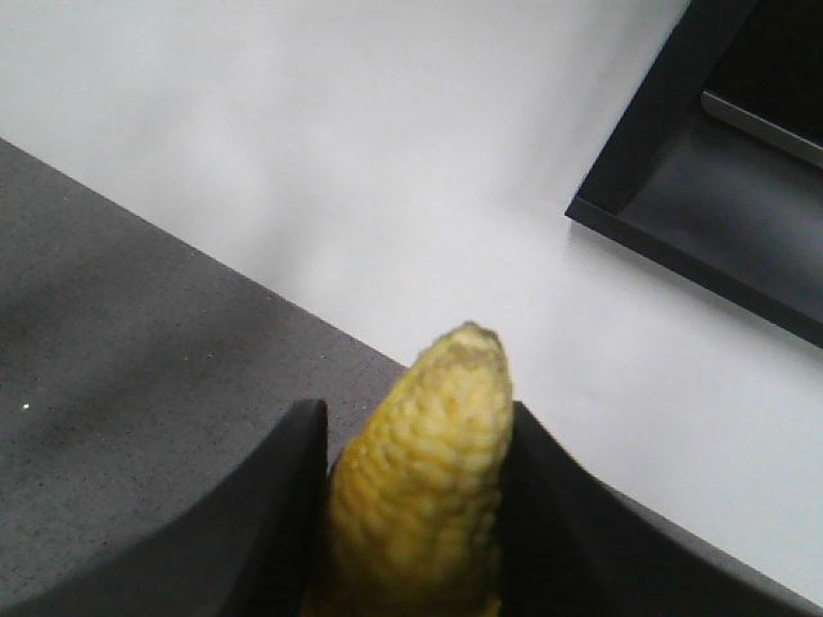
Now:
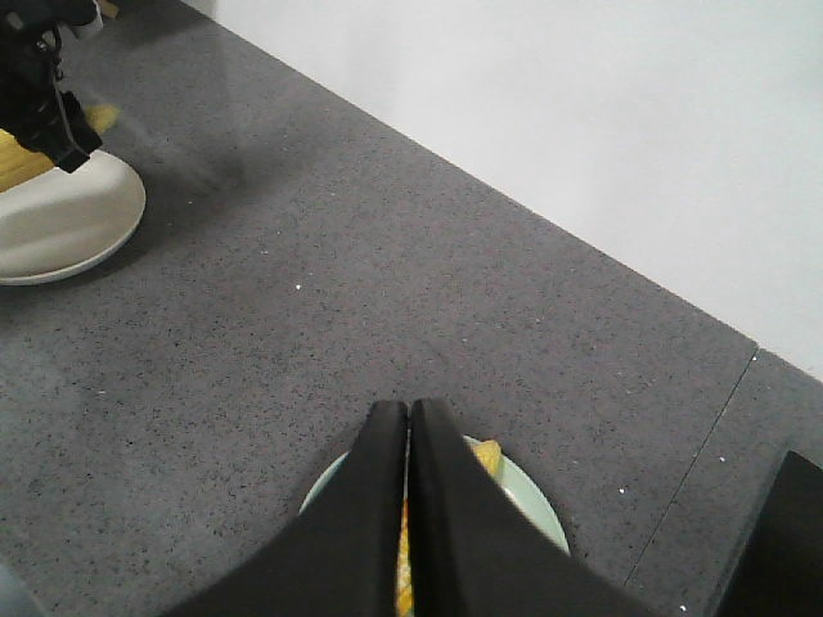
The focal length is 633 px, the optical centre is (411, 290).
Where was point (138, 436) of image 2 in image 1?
out of view
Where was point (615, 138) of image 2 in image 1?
[347, 240]
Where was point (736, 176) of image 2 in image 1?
[444, 277]
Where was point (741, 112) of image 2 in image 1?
[441, 226]
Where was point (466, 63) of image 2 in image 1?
[207, 166]
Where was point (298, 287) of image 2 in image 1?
[27, 407]
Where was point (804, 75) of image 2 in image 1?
[482, 201]
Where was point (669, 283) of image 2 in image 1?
[406, 362]
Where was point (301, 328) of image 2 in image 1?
[29, 454]
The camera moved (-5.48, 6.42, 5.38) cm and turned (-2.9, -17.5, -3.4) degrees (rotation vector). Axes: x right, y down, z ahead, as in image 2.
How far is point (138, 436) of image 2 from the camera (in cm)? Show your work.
Same point in image 1: out of view, so can't triangulate
Depth ≈ 50.1 cm
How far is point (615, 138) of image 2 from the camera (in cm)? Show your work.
Same point in image 1: (347, 240)
Lens distortion: small
With the camera's turn undone = (347, 240) rotated by (2.9, 17.5, 3.4) degrees = (547, 208)
Disparity in y = 208 - 138 = 70 px
Pixels from centre = 208 - 290 = -82 px
Depth = (focal length * move down - pixels from centre * move ahead) / disparity = (633 * 6.42 - (-82) * 5.38) / 70 = (4063.86 - (-441.16)) / 70 = 4505.02 / 70 = 64.4 cm
